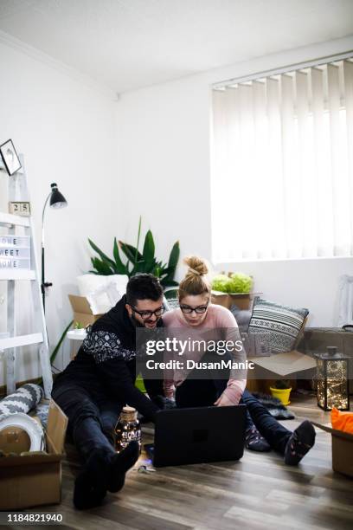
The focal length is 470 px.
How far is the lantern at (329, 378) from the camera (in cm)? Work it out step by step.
Edges: (329, 346), (332, 409)
Physical span: about 36.1 cm
Apparent span = sqrt((332 - 329)^2 + (409 - 346)^2) = 63 px
Distance from the camera = focal length * physical span / apparent span = 470 * 36.1 / 63 = 269.3 cm
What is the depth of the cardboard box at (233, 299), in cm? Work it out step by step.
Edges: (211, 292), (261, 295)
Physical span: about 37.6 cm
Apparent span = sqrt((261 - 211)^2 + (295 - 292)^2) = 50 px
Distance from the camera = focal length * physical span / apparent span = 470 * 37.6 / 50 = 353.4 cm
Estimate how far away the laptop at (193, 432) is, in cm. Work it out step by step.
Edges: (153, 438), (244, 434)
Physical span: about 34.4 cm
Apparent span = sqrt((244 - 153)^2 + (438 - 434)^2) = 91 px
Distance from the camera = focal length * physical span / apparent span = 470 * 34.4 / 91 = 177.7 cm
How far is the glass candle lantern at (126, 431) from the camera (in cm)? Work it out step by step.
Edges: (123, 407), (123, 449)
Physical span: about 16.8 cm
Apparent span = 449 - 407 = 42 px
Distance from the camera = focal length * physical span / apparent span = 470 * 16.8 / 42 = 188.0 cm
